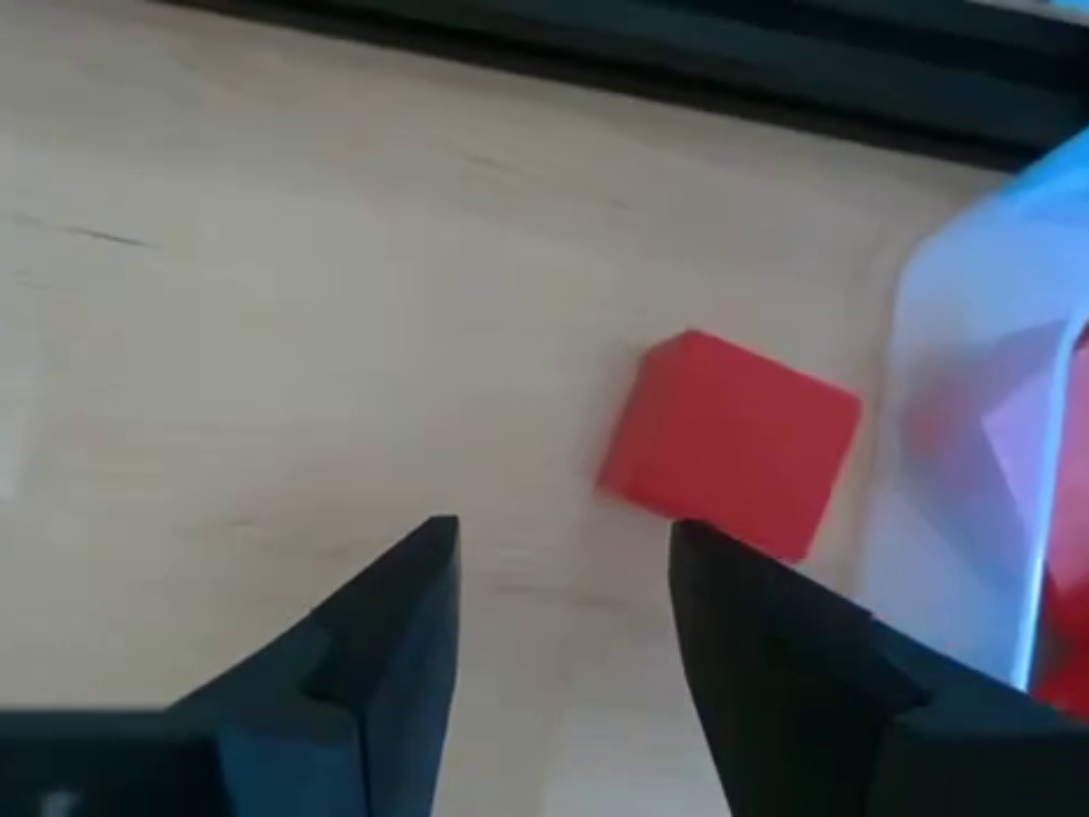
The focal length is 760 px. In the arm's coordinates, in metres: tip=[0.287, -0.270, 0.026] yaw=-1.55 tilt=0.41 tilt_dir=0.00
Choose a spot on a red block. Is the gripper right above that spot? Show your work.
Red block: at (734, 434)
Where the gripper would land: (546, 519)
Gap right in the image ≈ 0.029 m
Gap up in the image ≈ 0.016 m
Image right, in the arm's axes = (cos(yaw), sin(yaw)) = (cos(-1.55), sin(-1.55)) = (0.021, -1.000)
Image up, in the arm's axes = (-sin(yaw), cos(yaw)) = (1.000, 0.021)
Move = gap right × image right + gap up × image up = 0.029 × (0.021, -1.000) + 0.016 × (1.000, 0.021) = (0.017, -0.029) m
Target = tip + move = (0.287, -0.270) + (0.017, -0.029) = (0.304, -0.299) m
Distance to move = √(0.017² + (-0.029)²) = 0.034 m
Lined up (within 0.02 m)? 0.034 ≥ 0.02, so no
